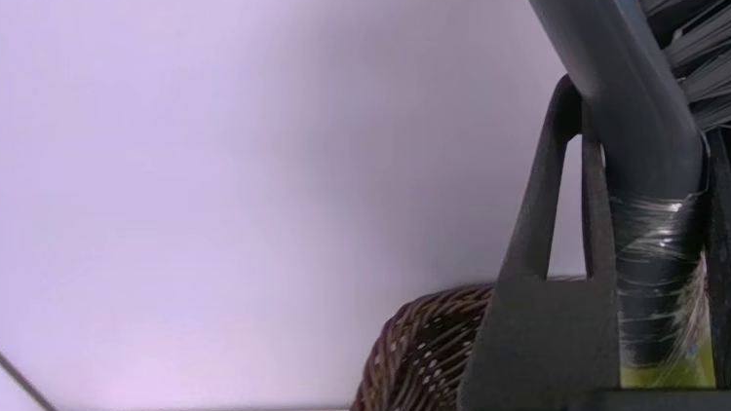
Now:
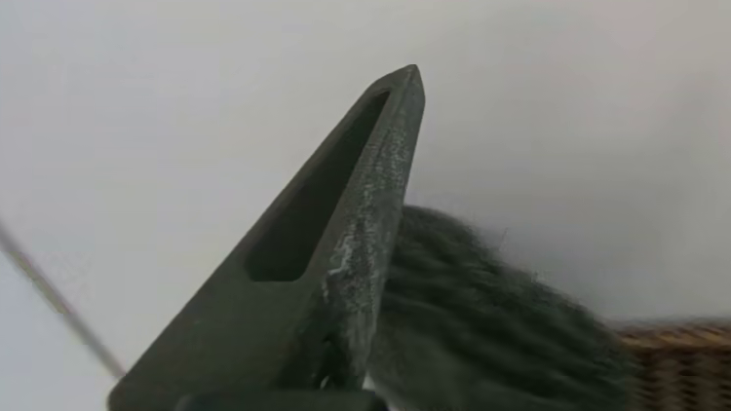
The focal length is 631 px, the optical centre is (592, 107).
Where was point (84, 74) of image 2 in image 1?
out of view
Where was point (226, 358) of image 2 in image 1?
on the gripper
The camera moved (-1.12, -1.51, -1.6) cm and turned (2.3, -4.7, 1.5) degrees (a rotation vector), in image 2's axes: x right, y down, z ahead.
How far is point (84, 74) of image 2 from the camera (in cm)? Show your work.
Same point in image 1: out of view, so can't triangulate
Depth ≈ 27.2 cm
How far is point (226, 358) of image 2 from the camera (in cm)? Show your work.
Same point in image 1: it moves with the camera, so can't triangulate
Depth ≈ 6.6 cm
